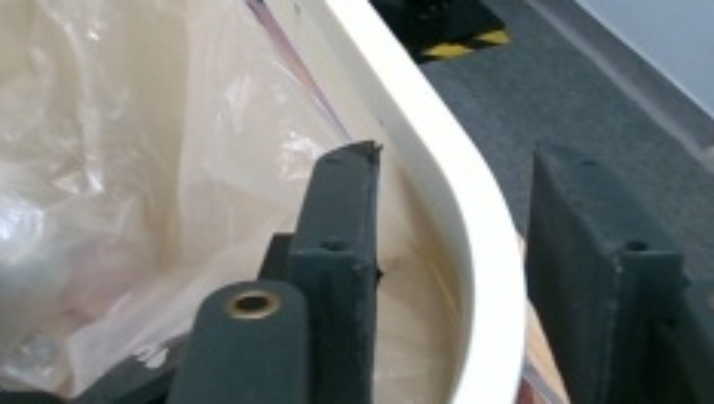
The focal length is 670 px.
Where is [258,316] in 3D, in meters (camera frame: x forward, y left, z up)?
(0.068, 0.010, -0.011)

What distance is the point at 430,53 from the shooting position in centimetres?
159.1

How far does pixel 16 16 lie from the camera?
19.2cm

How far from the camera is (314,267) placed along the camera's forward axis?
7.6 cm

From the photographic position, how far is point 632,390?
0.252 ft

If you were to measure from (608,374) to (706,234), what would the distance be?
1.403 metres

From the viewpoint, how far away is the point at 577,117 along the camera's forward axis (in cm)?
149.4

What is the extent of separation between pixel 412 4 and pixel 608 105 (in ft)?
1.785

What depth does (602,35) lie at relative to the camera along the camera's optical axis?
1.623 metres

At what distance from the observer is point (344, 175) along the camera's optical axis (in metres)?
0.096

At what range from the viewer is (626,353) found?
0.246ft

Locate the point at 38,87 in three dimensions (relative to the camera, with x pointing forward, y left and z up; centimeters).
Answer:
(20.3, 9.5, 3.5)

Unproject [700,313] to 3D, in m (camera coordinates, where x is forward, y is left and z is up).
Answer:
(0.065, -0.034, -0.011)

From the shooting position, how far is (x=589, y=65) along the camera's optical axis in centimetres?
162.3
